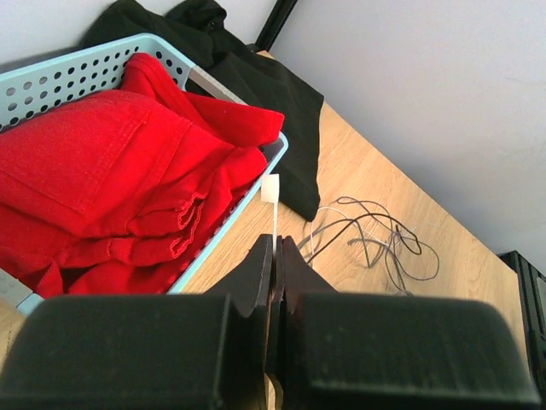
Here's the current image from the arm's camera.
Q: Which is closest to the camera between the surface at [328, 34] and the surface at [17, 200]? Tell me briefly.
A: The surface at [17, 200], I think.
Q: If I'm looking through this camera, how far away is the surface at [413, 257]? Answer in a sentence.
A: I'd estimate 0.537 metres.
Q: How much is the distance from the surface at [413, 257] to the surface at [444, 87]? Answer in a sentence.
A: I get 0.343 metres.
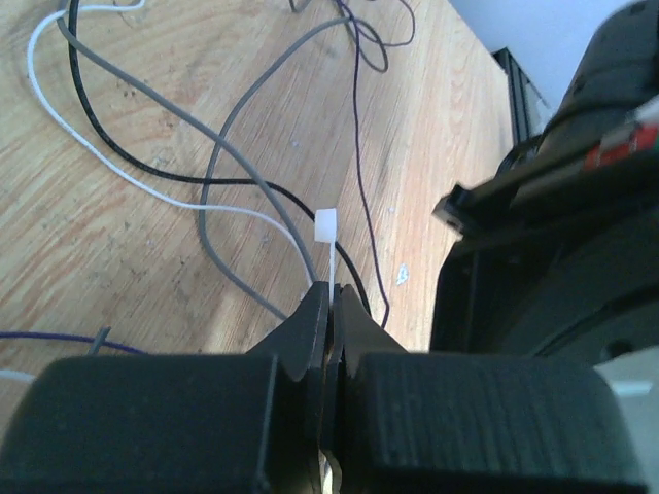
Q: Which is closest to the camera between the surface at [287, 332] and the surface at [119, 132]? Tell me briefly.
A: The surface at [287, 332], I think.
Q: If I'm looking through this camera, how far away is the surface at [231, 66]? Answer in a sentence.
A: I'd estimate 0.223 metres.
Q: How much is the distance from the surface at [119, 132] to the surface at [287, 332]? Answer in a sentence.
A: I get 0.127 metres.
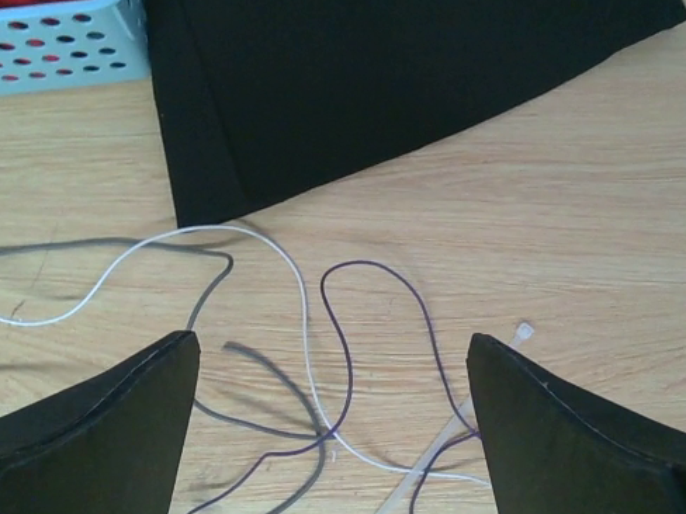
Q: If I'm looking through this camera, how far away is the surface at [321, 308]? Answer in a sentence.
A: I'd estimate 0.310 metres.
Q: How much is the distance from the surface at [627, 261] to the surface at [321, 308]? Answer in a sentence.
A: I get 0.180 metres.
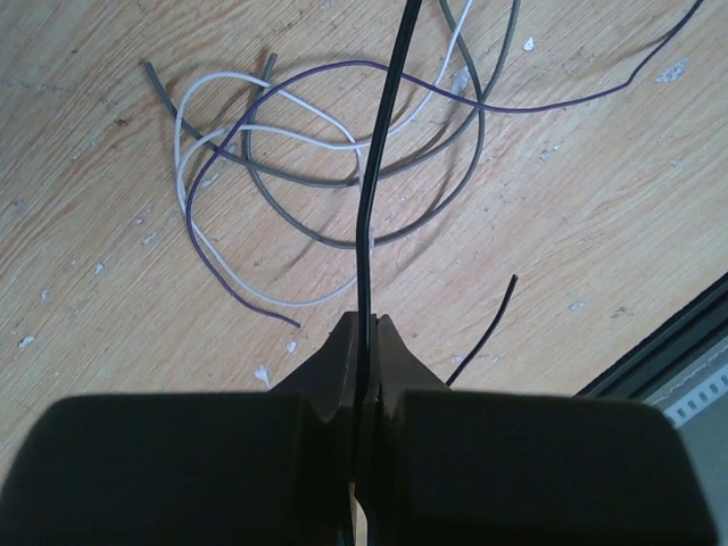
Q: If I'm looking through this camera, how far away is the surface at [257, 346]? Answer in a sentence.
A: I'd estimate 0.242 metres.
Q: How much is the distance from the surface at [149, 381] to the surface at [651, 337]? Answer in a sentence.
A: I get 0.342 metres.
